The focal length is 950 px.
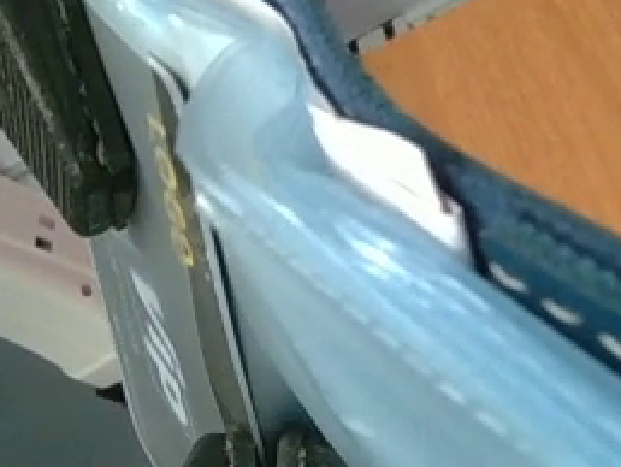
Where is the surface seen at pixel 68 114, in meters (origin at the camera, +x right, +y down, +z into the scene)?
(-0.023, -0.011, 0.089)

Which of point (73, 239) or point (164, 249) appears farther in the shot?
point (73, 239)

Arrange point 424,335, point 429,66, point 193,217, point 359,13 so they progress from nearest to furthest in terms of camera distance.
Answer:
point 424,335 < point 193,217 < point 429,66 < point 359,13

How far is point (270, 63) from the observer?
6.7 cm

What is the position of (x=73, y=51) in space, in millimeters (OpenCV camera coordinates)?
(-23, -18, 89)

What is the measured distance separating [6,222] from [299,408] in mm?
311

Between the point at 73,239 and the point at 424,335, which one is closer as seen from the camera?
the point at 424,335

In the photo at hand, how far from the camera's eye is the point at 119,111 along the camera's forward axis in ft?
0.299

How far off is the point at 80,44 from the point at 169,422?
0.187 feet

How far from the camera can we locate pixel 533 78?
1.890 feet

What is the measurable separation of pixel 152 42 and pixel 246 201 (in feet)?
0.057

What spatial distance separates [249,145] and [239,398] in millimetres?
33

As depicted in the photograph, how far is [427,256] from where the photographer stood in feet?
0.201

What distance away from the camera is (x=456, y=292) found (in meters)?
0.060

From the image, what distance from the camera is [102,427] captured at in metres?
0.618

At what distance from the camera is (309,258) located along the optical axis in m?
0.066

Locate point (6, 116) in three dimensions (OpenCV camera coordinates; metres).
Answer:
(-0.034, -0.013, 0.104)

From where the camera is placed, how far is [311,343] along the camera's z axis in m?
0.073

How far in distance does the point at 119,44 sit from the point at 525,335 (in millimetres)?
46

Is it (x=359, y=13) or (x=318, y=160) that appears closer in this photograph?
(x=318, y=160)

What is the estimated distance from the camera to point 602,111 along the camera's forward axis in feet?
1.773

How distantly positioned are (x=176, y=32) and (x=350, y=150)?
0.065ft

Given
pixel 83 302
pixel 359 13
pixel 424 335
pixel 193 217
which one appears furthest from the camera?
pixel 359 13
